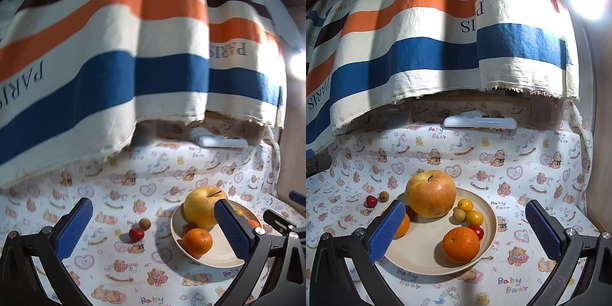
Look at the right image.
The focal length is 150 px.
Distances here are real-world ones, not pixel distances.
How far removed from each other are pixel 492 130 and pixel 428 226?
8.10 inches

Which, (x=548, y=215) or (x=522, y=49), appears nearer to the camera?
(x=548, y=215)

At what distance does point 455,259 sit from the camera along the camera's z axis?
0.446 feet

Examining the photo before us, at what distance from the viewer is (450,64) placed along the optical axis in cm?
26.0

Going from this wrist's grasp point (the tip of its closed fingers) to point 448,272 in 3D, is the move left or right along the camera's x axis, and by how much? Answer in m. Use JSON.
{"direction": "left", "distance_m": 0.021}

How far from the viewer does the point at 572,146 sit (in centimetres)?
25.1

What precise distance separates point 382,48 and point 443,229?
354 mm

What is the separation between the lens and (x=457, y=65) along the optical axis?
0.882ft

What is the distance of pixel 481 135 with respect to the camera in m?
0.270

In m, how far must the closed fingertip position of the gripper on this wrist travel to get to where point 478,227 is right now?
0.096

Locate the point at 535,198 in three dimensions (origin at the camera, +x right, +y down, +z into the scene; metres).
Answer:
(0.162, 0.096, 0.266)

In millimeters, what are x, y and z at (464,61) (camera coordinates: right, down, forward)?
(9, -199, 268)

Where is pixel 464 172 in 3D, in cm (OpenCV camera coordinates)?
(1.1, 4.0, 30.2)

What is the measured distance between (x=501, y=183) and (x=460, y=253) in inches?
7.59

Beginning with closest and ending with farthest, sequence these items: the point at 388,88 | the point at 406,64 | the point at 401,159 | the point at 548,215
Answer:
the point at 548,215, the point at 406,64, the point at 388,88, the point at 401,159

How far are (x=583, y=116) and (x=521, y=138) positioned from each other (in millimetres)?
183

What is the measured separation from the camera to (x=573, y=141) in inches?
9.83

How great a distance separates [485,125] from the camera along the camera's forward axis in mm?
256

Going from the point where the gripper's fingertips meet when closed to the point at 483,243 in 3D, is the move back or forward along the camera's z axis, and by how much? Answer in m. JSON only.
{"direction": "forward", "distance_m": 0.046}

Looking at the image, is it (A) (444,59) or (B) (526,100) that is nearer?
(A) (444,59)

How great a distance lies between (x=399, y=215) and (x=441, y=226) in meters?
0.139

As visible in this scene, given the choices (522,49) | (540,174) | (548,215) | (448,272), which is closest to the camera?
(548,215)

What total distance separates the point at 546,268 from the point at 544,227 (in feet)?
0.484

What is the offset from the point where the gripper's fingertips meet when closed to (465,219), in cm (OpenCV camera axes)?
(0.3, 6.4, 8.6)

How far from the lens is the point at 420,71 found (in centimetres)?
20.7

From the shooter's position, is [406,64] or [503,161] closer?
[406,64]

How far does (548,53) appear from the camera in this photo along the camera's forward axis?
15.4 centimetres
